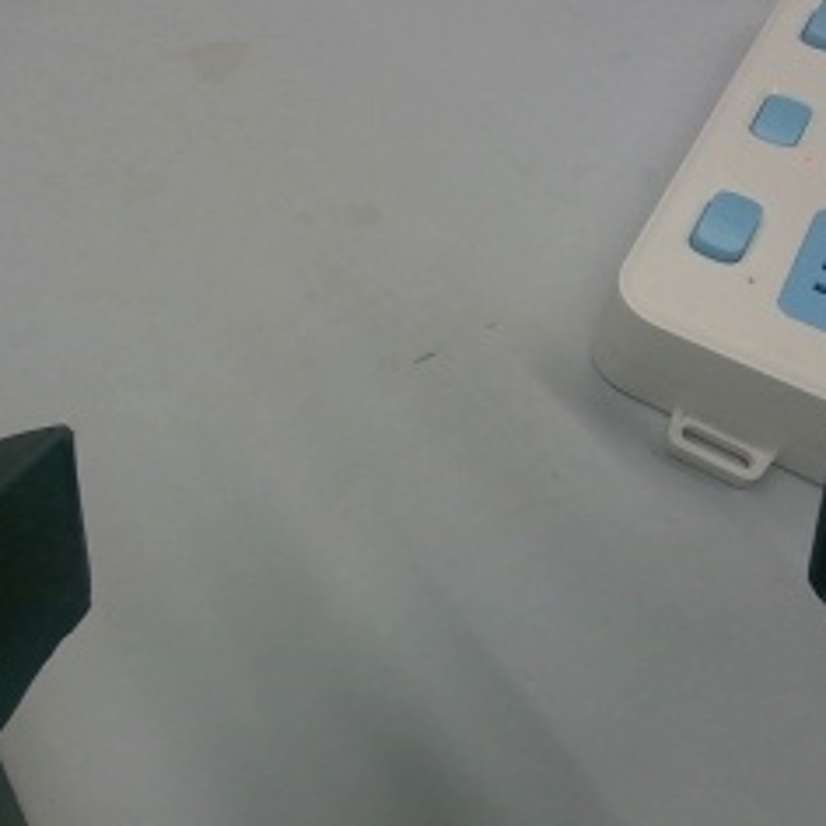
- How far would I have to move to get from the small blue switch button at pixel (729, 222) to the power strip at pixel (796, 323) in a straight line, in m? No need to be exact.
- Around 0.03 m, point to point.
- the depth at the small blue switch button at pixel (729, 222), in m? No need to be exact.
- Somewhere near 0.16 m.
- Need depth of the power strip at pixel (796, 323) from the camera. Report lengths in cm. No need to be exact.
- 15 cm or so.
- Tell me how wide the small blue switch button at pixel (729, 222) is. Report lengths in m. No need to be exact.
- About 0.01 m across.
